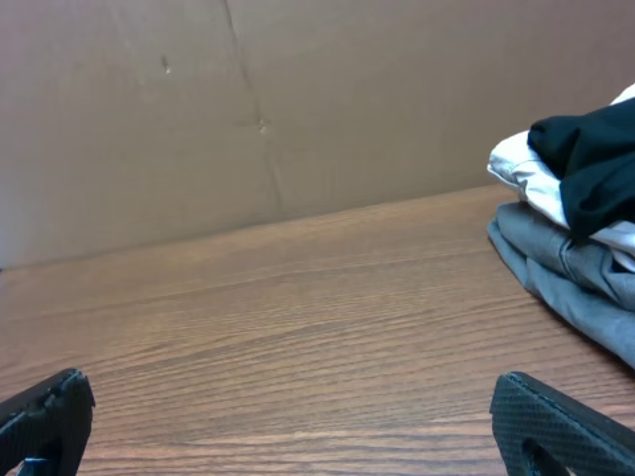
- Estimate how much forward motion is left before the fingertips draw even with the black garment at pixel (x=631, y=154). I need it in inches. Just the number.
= 9.8
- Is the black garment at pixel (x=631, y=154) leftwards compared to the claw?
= No
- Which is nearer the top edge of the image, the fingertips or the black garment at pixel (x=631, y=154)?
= The black garment at pixel (x=631, y=154)
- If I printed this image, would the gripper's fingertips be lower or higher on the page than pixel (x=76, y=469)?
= Higher
